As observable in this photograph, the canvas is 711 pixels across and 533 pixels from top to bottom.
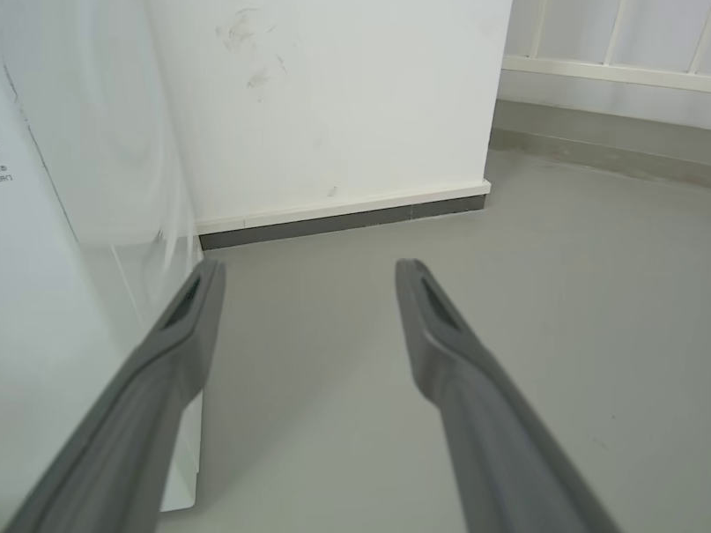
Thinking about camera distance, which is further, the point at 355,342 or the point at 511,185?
the point at 511,185

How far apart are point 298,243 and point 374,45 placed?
45.3 cm

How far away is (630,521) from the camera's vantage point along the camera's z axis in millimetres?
561

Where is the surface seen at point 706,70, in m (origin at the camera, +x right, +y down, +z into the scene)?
(0.975, -0.547, 1.277)

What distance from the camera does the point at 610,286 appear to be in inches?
35.49

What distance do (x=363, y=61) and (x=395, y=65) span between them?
0.214ft

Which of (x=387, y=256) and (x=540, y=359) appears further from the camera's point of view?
(x=387, y=256)

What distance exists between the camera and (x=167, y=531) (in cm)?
50.7

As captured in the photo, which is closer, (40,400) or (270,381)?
(40,400)

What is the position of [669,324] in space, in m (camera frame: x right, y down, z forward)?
(0.544, 0.100, 0.824)

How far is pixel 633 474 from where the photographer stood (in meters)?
0.609

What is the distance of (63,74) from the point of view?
11.45 inches

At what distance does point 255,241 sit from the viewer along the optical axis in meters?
1.026

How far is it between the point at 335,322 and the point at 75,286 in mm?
554

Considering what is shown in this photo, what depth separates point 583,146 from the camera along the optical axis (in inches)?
52.28

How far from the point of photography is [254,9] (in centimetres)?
73.8

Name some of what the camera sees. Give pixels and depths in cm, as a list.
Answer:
- low grey kerb [668,150]: 127.2 cm
- white skirting [351,205]: 101.0 cm
- white rail [676,85]: 131.8 cm
- white wall [315,66]: 82.2 cm

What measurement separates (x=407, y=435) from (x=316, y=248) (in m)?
0.485
